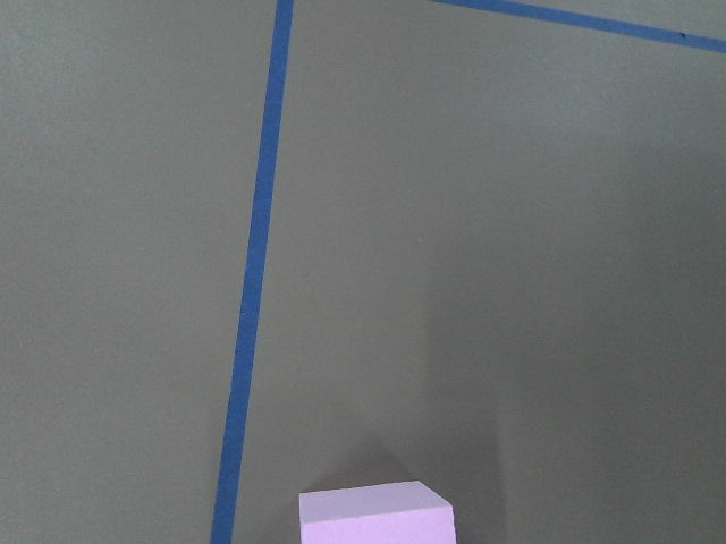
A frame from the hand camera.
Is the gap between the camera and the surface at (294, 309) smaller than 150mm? No
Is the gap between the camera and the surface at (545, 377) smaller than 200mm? No
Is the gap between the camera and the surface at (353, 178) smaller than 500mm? Yes
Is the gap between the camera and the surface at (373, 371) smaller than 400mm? Yes
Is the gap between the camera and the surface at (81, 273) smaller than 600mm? Yes
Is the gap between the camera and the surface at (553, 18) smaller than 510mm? Yes
